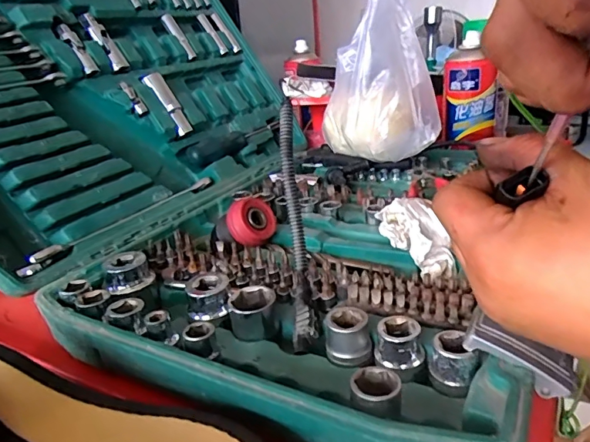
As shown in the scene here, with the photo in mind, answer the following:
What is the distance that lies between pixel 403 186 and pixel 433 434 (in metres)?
0.352

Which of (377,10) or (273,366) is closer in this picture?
(273,366)

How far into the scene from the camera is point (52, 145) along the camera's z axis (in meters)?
0.410

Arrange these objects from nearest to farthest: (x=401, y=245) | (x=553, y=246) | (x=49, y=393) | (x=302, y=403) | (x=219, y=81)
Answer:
(x=553, y=246) < (x=302, y=403) < (x=49, y=393) < (x=401, y=245) < (x=219, y=81)

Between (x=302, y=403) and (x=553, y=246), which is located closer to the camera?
(x=553, y=246)

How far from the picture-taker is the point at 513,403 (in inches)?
7.72

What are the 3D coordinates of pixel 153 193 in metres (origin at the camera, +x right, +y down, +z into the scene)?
(-0.144, -0.028, 0.461)

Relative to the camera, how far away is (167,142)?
1.679 ft

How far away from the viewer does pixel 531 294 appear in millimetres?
179

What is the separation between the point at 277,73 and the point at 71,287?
2.208 meters

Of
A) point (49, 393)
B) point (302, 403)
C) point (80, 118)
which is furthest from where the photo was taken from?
point (80, 118)

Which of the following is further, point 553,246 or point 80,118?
point 80,118

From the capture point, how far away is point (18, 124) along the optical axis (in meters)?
0.394

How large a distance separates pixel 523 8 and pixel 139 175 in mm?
387

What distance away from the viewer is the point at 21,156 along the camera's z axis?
38.8 centimetres

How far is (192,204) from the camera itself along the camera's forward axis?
18.51 inches

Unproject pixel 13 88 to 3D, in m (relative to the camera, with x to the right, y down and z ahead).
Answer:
(-0.249, -0.118, 0.403)

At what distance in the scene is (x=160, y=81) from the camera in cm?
52.9

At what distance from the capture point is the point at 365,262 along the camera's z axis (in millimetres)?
374

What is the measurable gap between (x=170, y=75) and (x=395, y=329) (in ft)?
1.414

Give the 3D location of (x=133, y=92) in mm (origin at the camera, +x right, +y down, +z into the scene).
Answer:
(-173, -138, 489)

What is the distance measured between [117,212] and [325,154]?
0.273 metres

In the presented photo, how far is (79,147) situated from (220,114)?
8.08 inches
